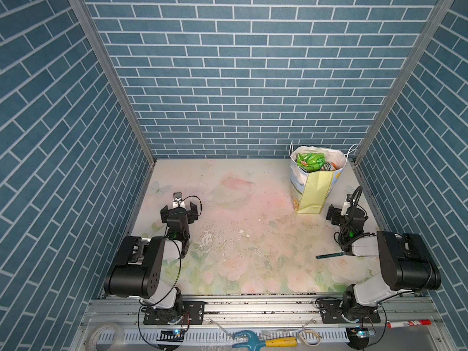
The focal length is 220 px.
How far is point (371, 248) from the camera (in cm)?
59.8
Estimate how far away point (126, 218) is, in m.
1.03
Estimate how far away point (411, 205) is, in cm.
86.4
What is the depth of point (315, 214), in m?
1.02
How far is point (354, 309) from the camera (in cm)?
69.4
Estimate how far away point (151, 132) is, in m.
1.15
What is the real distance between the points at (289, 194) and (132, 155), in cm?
81.8
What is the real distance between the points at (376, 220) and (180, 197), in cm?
89.5
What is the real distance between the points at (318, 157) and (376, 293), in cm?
55.3
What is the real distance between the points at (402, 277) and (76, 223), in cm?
93.3
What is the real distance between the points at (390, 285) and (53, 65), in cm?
105.3
